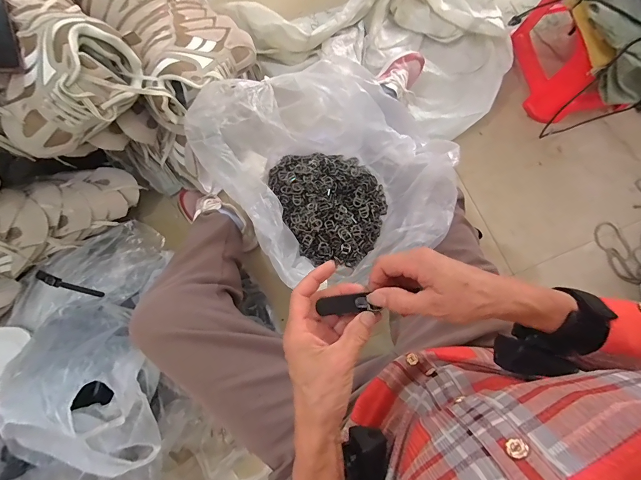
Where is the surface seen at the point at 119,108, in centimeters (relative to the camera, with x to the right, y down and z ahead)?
(-33.0, -21.6, 53.1)

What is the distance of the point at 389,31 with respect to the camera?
0.960m

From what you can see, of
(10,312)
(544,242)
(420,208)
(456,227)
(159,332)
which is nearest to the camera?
(159,332)

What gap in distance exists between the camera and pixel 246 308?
727mm

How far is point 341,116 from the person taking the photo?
20.51 inches

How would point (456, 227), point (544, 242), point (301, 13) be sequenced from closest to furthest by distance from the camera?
point (456, 227) → point (544, 242) → point (301, 13)

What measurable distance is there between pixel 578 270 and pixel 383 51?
0.809m

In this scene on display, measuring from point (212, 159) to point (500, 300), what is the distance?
1.503 feet

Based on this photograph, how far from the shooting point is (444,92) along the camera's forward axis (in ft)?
3.023

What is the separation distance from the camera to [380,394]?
37.3 centimetres

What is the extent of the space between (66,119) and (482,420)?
2.240ft

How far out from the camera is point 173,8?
1.942 feet

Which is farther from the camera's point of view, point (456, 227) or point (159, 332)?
point (456, 227)

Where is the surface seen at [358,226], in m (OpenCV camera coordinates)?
(0.070, -0.026, 0.594)

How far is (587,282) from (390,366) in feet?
2.521

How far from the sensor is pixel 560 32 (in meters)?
0.986

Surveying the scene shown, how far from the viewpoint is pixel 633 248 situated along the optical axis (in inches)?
34.28

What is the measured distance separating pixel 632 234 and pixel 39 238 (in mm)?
1422

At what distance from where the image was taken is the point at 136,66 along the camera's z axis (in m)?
0.522

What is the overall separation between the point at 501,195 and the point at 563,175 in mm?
193

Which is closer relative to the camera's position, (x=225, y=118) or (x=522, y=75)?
(x=225, y=118)

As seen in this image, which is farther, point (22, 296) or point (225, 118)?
point (22, 296)

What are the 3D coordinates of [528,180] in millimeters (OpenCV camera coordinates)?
(577, -166, 898)
